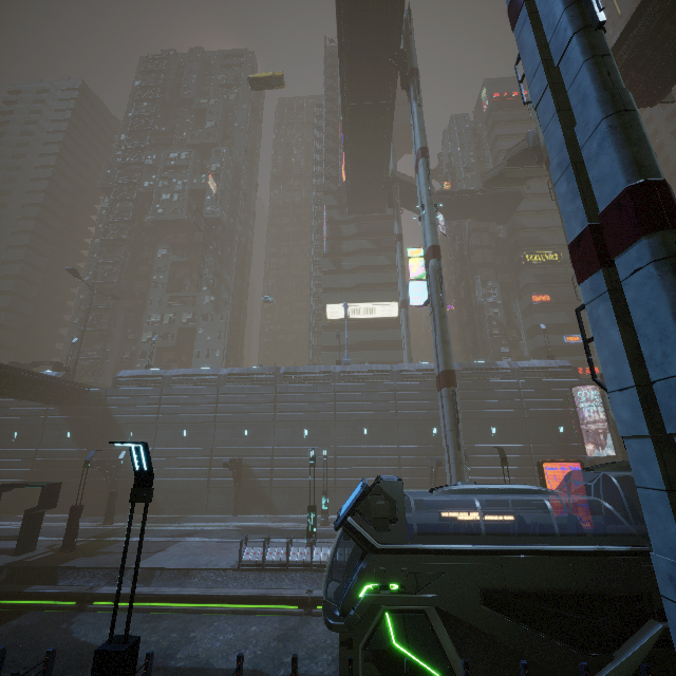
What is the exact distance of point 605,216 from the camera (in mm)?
7012

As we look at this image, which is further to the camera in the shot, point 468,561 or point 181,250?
point 181,250

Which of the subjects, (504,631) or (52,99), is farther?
(52,99)

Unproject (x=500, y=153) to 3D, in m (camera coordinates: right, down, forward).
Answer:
(26.32, -29.92, 54.88)

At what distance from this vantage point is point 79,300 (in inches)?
2190

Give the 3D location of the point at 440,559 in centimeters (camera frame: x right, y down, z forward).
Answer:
(249, 535, 817)

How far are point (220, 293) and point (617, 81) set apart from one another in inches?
2100

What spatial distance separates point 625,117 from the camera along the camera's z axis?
6.85 meters

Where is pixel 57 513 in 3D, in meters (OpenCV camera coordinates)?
(-26.76, 16.78, 32.25)

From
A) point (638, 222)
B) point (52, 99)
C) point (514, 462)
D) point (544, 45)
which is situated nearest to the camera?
point (638, 222)

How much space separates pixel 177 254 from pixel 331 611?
196ft

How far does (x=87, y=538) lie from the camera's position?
23.0 m

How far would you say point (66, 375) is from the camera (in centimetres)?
3778

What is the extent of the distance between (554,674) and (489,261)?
49.5 metres

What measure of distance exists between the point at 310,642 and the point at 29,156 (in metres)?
93.7

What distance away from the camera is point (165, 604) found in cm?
1485

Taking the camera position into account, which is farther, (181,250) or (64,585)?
(181,250)

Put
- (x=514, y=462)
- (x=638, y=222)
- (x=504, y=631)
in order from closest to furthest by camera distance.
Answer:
(x=638, y=222)
(x=504, y=631)
(x=514, y=462)

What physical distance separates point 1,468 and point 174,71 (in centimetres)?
7905

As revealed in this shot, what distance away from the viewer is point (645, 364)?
6.54 m

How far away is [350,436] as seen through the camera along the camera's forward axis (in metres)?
32.6

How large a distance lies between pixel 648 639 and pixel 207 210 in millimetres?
62937

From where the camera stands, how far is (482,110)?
60625 millimetres
